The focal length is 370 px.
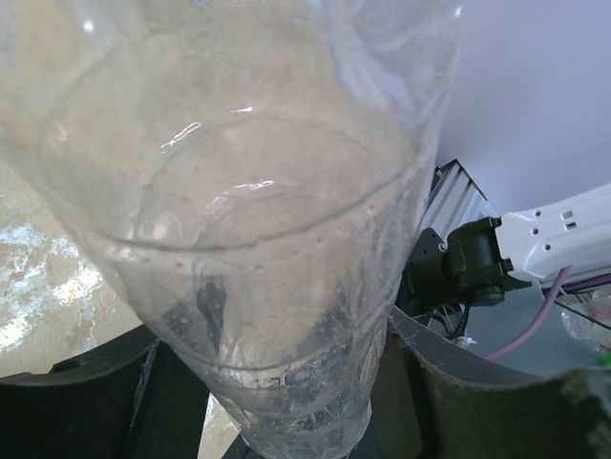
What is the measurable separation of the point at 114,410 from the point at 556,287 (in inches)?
16.57

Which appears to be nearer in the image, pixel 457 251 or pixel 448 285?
pixel 457 251

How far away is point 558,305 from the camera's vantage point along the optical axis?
691 mm

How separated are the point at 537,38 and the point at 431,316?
410 mm

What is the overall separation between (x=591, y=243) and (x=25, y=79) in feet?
1.399

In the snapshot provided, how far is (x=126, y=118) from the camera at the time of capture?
0.712 ft

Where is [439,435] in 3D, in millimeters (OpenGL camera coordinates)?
(21, -33, -60)

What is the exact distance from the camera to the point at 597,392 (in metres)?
0.033

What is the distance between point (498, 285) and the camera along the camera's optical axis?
383 millimetres

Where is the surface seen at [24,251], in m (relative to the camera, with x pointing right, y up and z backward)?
(-0.219, -0.014, -0.281)

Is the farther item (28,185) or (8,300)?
(28,185)

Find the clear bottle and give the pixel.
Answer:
(277, 268)

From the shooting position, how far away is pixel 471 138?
2.113ft

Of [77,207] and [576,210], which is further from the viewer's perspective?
[576,210]

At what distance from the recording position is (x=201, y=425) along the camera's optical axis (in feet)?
0.380

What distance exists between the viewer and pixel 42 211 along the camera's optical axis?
29.6cm

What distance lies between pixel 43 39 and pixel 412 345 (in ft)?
0.864

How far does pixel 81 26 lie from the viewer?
22.6cm
